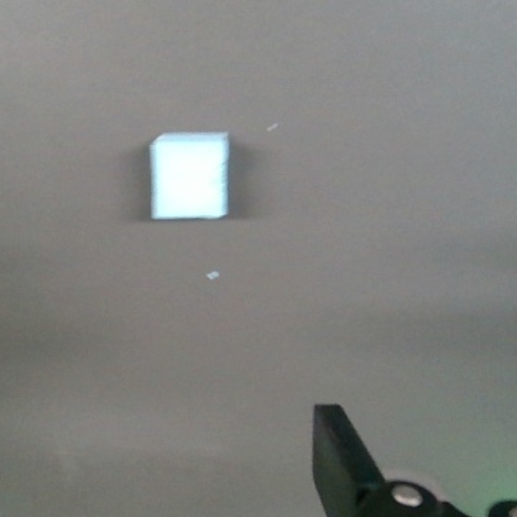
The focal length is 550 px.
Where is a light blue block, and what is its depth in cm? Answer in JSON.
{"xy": [188, 160], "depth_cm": 44.1}
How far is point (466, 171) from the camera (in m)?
0.489
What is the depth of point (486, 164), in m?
0.486
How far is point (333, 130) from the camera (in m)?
0.485
